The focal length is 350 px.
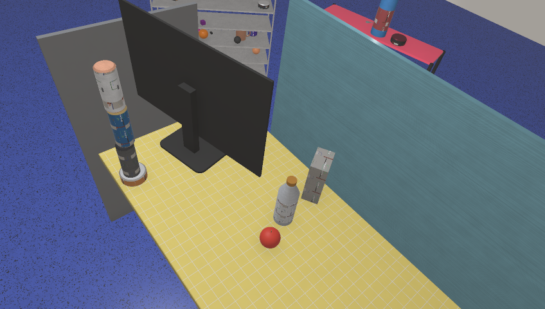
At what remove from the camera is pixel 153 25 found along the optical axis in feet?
3.45

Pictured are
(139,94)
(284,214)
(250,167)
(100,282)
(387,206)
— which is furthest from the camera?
(100,282)

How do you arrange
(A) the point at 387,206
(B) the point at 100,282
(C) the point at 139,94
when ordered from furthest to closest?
(B) the point at 100,282
(A) the point at 387,206
(C) the point at 139,94

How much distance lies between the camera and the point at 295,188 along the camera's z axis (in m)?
1.02

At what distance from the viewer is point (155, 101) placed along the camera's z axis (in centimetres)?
129.7

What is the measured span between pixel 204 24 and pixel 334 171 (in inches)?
66.31

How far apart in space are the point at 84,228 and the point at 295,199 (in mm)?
1422

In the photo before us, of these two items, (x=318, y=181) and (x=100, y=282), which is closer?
(x=318, y=181)

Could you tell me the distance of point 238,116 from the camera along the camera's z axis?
103.9 cm

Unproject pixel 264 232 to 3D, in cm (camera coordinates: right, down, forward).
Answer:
(-2.4, 22.8, 103.8)

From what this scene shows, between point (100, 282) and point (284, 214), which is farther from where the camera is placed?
point (100, 282)

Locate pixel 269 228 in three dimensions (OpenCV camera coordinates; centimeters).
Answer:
(-0.9, 21.8, 104.7)

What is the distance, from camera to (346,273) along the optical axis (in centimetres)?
103.5

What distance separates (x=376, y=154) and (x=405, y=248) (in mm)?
430

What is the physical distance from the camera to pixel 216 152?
4.238ft

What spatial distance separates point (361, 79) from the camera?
1277 mm

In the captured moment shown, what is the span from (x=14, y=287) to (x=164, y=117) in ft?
3.49

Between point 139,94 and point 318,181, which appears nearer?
point 318,181

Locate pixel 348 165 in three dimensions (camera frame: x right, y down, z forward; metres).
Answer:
(0.327, 0.049, 1.530)

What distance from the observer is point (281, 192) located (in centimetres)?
102.7

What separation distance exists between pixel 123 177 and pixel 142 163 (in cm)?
7.9

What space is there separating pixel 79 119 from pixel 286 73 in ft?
2.93

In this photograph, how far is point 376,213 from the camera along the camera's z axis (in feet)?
4.97
